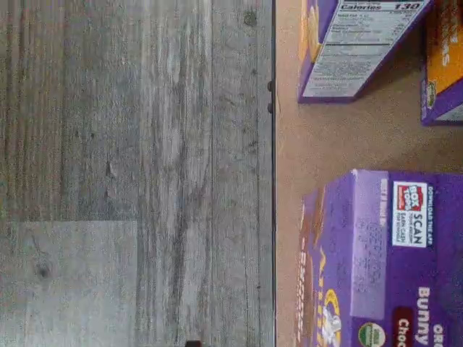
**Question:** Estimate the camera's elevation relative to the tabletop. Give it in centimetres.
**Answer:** 37.6 centimeters

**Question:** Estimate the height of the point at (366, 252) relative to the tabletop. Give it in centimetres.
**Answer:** 20.2 centimeters

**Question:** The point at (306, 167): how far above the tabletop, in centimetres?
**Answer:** 0.0 centimeters

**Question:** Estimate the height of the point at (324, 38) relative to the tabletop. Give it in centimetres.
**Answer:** 13.7 centimeters

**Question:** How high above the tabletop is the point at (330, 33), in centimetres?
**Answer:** 14.4 centimeters

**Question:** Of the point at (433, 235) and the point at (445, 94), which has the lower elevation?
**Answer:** the point at (445, 94)

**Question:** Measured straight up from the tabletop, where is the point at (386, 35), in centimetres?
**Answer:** 14.0 centimeters

